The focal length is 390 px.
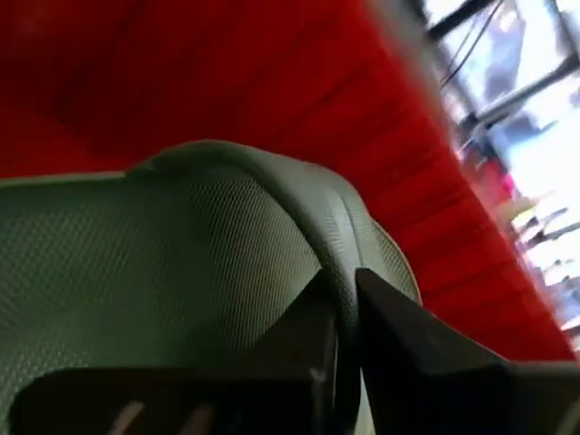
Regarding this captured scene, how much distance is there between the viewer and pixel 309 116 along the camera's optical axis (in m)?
0.220

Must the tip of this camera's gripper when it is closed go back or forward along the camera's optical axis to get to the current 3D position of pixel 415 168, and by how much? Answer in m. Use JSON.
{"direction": "forward", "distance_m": 0.115}

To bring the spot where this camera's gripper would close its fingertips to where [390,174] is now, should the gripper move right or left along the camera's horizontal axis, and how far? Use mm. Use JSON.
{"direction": "right", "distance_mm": 44}

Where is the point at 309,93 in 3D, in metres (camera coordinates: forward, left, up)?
(0.212, -0.011, 0.067)

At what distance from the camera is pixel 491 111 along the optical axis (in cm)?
300.9

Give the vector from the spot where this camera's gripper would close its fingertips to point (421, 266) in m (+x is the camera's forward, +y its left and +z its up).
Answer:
(0.157, -0.074, -0.015)

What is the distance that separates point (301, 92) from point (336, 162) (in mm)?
46

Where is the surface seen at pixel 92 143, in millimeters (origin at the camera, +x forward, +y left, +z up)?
(247, 121, 46)

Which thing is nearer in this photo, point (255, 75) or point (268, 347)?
point (268, 347)

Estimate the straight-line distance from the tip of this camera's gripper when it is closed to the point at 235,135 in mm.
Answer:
152

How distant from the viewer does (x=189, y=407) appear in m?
0.036

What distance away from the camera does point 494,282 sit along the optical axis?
25.8 cm

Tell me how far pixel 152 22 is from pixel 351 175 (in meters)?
0.134

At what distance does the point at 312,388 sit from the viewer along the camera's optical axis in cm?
3.5

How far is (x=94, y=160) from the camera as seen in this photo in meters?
0.250

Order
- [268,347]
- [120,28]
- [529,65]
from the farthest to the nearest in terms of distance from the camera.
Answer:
[529,65], [120,28], [268,347]

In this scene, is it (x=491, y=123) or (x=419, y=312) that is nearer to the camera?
(x=419, y=312)

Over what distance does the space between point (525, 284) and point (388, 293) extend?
215 millimetres

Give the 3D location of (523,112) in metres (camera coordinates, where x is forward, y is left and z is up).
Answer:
(2.920, -1.805, 0.807)

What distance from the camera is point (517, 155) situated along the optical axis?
305.3cm

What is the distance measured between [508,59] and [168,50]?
128.76 inches

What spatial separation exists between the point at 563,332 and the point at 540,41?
318.4cm

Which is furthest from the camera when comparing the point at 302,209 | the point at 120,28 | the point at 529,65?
the point at 529,65

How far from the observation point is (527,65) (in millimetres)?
2781

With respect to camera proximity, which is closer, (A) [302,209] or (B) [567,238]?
(A) [302,209]

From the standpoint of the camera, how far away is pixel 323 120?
0.220 m

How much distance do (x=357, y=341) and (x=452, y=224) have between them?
0.177 meters
